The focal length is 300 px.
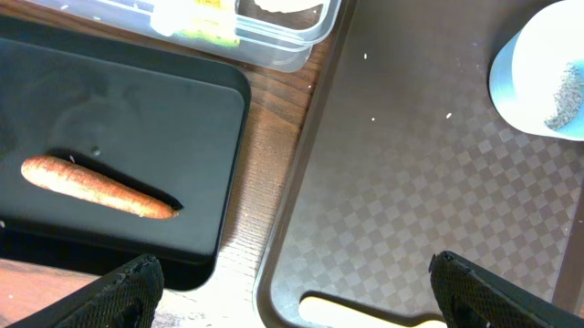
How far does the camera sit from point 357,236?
0.927ft

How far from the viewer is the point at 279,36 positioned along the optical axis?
0.19 m

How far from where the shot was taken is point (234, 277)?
0.28 metres

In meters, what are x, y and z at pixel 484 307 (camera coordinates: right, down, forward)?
(0.044, 0.033, 0.067)

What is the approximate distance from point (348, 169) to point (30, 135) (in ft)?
0.97

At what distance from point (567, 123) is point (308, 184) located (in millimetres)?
256

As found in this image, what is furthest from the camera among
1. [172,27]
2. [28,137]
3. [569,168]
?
[569,168]

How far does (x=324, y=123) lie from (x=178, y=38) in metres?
0.15

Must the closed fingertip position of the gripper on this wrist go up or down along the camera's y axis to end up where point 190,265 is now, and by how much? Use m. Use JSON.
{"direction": "down", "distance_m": 0.060}

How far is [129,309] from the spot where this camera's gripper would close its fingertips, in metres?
0.05

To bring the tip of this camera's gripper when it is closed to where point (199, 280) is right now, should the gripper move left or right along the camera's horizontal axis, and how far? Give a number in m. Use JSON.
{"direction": "left", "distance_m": 0.082}

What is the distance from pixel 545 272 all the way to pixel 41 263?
46.5 cm

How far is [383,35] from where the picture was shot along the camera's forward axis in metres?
0.29

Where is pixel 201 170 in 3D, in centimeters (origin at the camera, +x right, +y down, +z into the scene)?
(-8.7, 0.6, 27.7)

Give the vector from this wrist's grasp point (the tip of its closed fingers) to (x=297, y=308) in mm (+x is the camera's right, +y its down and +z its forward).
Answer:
(4, 102, 183)

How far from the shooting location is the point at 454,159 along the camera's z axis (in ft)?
0.95

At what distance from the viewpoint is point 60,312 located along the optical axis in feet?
0.20

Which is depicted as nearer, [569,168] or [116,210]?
[116,210]

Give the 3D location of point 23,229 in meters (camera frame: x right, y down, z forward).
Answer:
(-0.247, 0.059, 0.267)

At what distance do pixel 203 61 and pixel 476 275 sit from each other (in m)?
0.25

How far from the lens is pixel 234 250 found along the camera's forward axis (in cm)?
27.8

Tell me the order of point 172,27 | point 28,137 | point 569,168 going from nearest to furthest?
point 172,27 → point 28,137 → point 569,168

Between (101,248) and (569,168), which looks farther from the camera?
(569,168)

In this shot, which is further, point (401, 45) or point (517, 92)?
point (401, 45)

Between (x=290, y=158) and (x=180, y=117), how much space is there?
4.35 inches

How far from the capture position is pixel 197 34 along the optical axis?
0.802 feet

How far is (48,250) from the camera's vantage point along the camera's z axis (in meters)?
0.26
